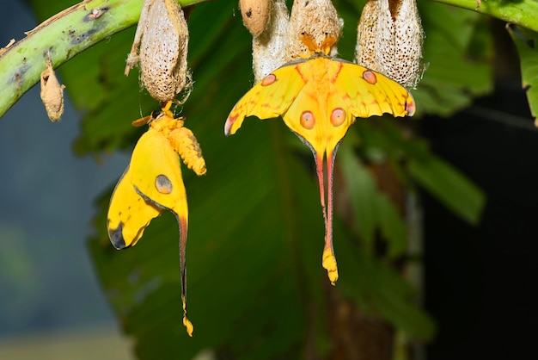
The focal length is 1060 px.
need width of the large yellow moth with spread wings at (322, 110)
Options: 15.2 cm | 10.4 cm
15.2 cm
